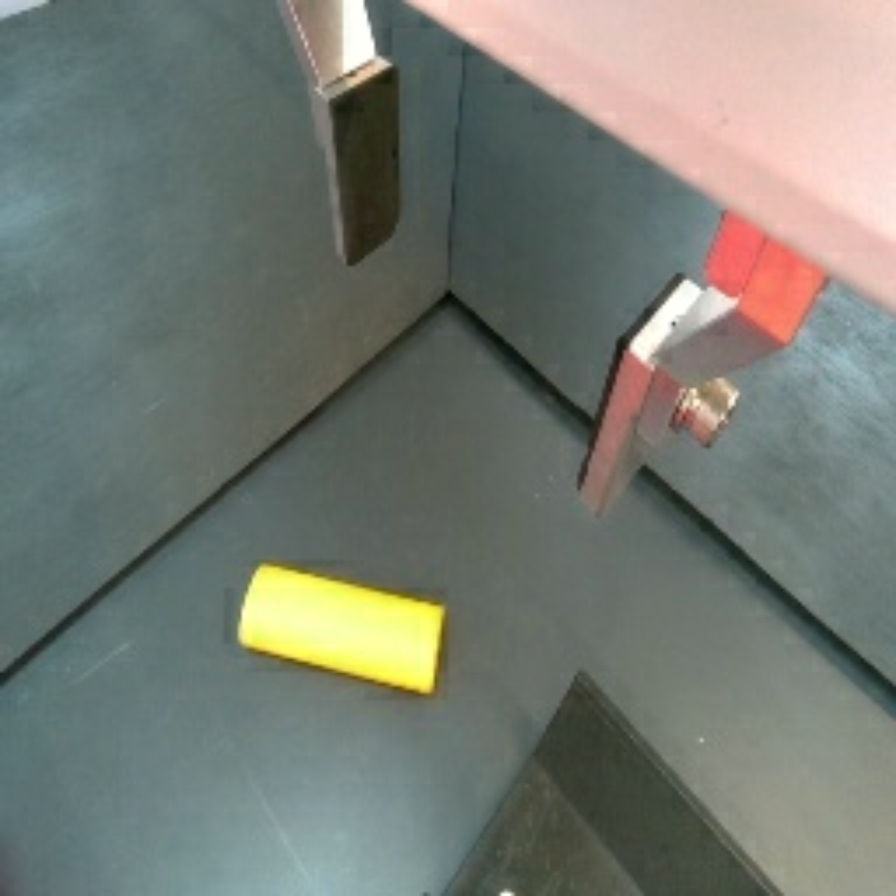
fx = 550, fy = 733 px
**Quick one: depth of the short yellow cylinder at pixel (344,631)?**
The short yellow cylinder at pixel (344,631) sits about 272 mm away.

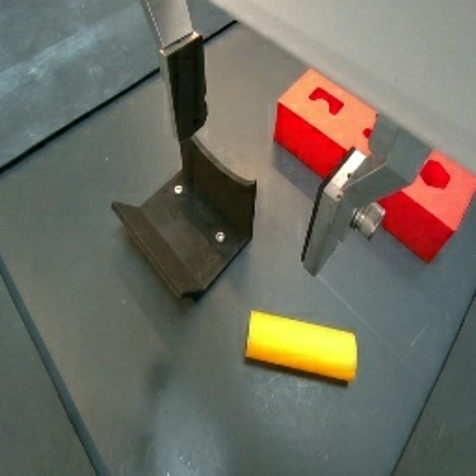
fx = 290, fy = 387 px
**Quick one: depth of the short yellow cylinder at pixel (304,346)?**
The short yellow cylinder at pixel (304,346) sits about 266 mm away.

